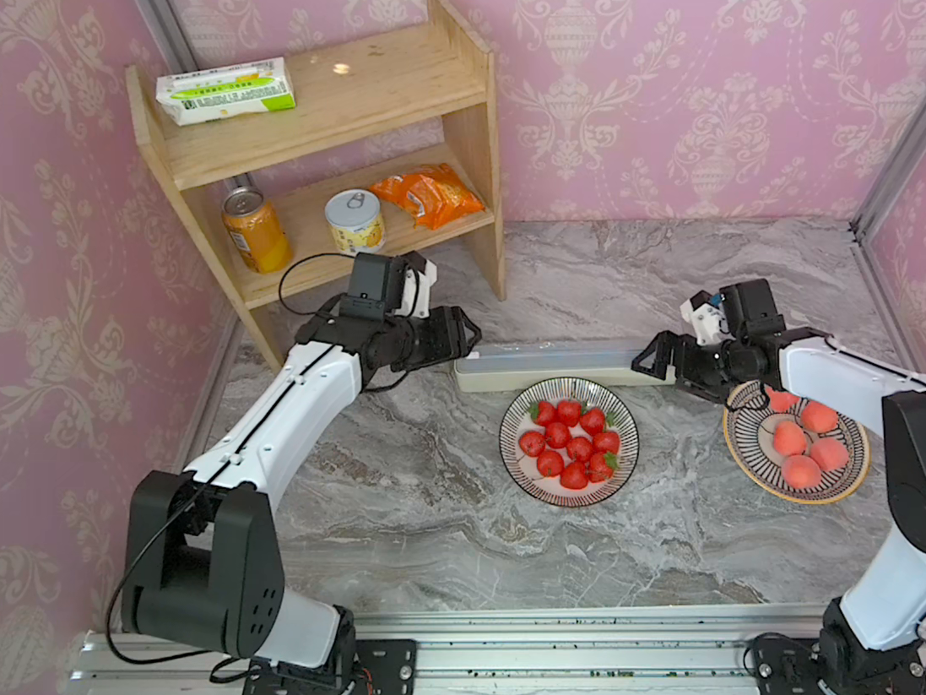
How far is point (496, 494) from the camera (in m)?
0.898
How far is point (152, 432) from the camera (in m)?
0.924
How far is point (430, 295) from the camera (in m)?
0.797
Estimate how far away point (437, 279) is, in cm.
82.6
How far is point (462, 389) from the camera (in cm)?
99.5
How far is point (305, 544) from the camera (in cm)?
85.6
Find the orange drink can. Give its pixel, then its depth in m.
(255, 227), 0.798 m
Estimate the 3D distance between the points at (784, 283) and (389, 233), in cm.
70.7
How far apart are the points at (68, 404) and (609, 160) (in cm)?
88.2
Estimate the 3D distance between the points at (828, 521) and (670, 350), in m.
0.323
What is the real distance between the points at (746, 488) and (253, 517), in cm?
69.9
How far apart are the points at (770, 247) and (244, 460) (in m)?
1.015
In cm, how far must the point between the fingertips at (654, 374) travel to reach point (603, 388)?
8.0
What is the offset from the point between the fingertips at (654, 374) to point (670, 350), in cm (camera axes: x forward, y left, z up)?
-8.6, -0.5, 4.5
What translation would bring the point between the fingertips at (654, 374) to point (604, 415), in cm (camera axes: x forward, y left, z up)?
-0.7, 7.6, -6.0
